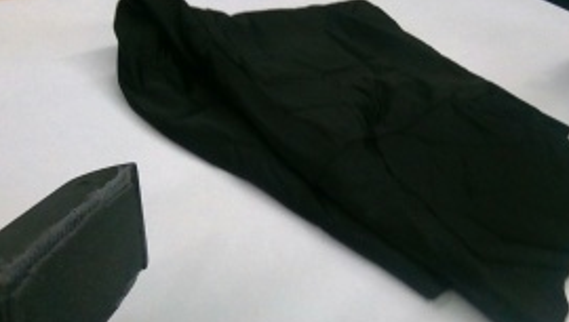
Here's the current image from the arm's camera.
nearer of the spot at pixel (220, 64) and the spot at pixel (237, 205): spot at pixel (237, 205)
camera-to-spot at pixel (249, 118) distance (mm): 252
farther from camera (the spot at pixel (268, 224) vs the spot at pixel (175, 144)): spot at pixel (175, 144)
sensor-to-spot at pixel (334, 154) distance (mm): 227
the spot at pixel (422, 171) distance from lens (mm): 247
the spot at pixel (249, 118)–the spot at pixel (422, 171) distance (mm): 99
